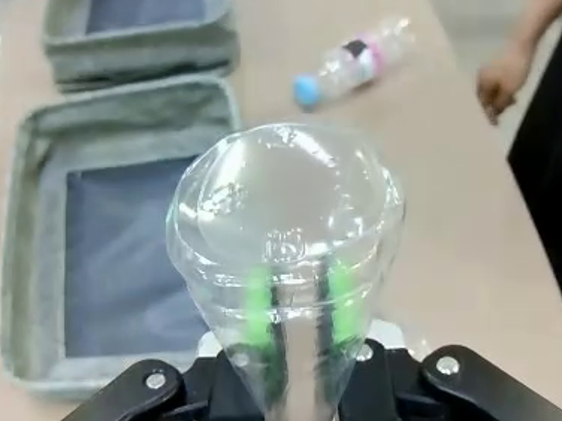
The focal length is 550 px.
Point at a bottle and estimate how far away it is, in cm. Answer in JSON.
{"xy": [353, 64], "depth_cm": 59.3}
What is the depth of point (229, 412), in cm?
9.0
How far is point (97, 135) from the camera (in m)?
0.556
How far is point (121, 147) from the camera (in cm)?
56.5
